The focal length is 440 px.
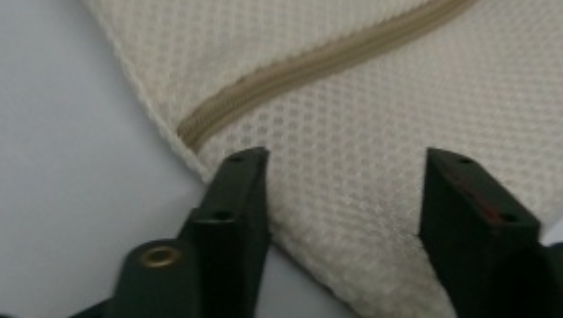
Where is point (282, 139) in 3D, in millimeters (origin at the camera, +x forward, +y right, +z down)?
(118, 0, -5)

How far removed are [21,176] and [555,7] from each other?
0.671ft

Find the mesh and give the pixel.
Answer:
[351,251]

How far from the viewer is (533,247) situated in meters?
0.068

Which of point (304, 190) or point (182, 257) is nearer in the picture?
point (182, 257)

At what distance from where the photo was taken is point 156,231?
5.38 inches

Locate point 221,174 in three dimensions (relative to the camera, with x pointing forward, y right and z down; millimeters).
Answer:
(88, -12, 3)

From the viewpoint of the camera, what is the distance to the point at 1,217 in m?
0.134

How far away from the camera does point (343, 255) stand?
10.4 cm

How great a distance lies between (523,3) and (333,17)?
3.26 inches

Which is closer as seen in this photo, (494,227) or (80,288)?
(494,227)

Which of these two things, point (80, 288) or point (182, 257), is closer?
point (182, 257)

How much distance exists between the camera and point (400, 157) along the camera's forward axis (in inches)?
4.80

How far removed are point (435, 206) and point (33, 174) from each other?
0.398 feet

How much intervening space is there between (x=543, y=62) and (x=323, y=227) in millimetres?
113

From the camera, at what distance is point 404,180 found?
0.385ft

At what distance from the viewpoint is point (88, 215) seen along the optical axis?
138 millimetres

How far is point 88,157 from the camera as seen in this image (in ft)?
0.480
